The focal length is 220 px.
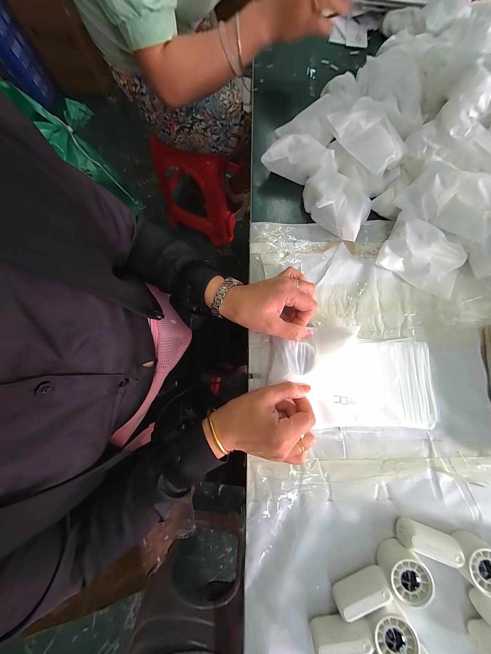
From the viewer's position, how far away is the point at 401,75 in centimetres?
33.1

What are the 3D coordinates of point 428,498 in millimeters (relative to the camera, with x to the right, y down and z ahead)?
(243, 227, 292)

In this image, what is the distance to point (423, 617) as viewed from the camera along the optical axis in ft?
0.90

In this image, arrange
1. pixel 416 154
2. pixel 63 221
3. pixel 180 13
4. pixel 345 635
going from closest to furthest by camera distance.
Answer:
pixel 63 221 < pixel 345 635 < pixel 416 154 < pixel 180 13

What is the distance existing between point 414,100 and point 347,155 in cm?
12.6

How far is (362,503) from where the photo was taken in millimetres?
291

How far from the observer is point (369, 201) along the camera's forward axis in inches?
14.08

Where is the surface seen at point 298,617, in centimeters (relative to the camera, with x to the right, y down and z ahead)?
(6.5, 35.7, 27.1)

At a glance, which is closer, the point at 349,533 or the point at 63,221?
the point at 63,221

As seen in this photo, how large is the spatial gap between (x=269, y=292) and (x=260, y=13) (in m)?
0.52

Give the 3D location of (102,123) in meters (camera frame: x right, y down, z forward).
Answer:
(-0.930, -1.327, 1.431)

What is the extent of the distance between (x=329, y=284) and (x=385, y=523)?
13.27 inches

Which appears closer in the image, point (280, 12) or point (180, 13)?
point (280, 12)

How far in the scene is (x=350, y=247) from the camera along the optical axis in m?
0.37

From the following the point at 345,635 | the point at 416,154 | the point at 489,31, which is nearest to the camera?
the point at 345,635

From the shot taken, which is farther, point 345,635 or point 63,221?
point 345,635

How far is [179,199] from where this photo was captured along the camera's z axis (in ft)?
4.30

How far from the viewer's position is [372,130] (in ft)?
1.11

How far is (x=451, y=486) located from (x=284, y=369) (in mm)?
273

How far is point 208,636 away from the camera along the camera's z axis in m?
0.49

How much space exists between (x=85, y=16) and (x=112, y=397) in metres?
0.81

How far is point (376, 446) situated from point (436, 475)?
84 mm

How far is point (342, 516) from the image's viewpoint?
28.9 centimetres
